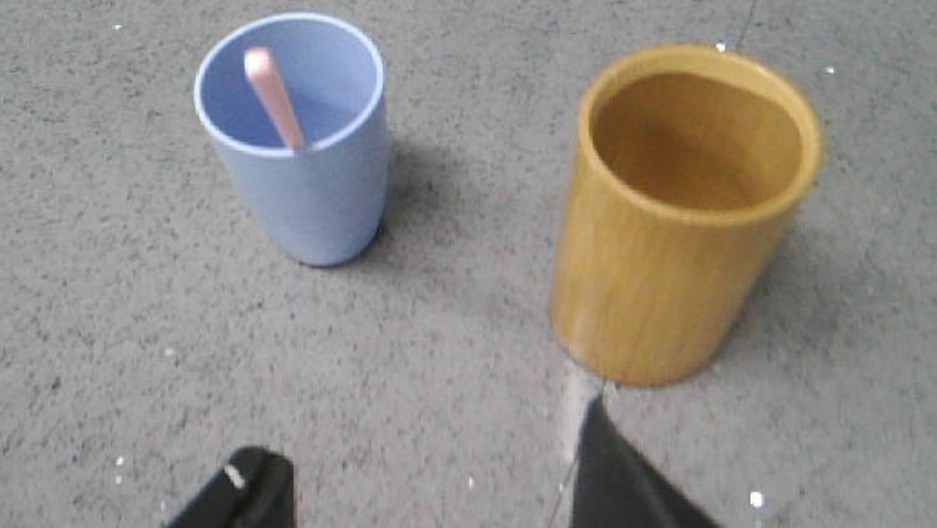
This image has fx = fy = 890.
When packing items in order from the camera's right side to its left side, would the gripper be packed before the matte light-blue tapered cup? yes
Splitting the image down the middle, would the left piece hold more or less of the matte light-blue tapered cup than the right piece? more
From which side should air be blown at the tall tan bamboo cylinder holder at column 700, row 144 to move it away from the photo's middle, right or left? left
